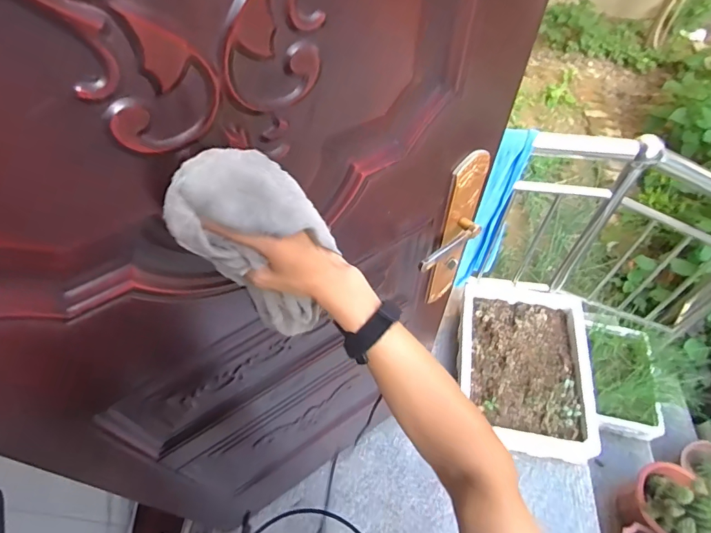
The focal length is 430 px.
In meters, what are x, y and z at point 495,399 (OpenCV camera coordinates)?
(0.483, 0.462, 1.485)

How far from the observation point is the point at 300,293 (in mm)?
422

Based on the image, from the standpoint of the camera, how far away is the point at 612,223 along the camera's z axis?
2545 millimetres

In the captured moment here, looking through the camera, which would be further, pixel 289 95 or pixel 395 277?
pixel 395 277

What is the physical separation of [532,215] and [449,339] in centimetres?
121.4

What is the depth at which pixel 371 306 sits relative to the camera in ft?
1.390

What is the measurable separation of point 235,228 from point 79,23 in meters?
0.167

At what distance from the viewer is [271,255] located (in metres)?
0.380

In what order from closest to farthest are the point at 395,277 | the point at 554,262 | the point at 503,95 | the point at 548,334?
the point at 503,95 → the point at 395,277 → the point at 548,334 → the point at 554,262

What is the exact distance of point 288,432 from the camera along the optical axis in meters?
0.983

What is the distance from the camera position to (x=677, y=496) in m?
1.233

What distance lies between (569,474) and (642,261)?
50.90 inches

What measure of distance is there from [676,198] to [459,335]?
5.011ft

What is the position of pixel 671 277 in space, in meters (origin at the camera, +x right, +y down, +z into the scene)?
(1.461, 0.049, 1.984)

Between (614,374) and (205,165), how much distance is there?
1743 millimetres

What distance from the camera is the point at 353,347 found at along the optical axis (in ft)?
1.409

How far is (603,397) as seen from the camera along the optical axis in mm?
1611

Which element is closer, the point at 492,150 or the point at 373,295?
the point at 373,295

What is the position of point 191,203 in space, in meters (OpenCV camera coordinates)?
(-0.134, -0.052, 0.351)

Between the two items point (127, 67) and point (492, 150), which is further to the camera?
point (492, 150)

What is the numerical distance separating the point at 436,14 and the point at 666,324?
1.969 metres

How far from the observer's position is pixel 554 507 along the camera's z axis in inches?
56.48

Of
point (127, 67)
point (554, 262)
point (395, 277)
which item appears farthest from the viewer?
point (554, 262)
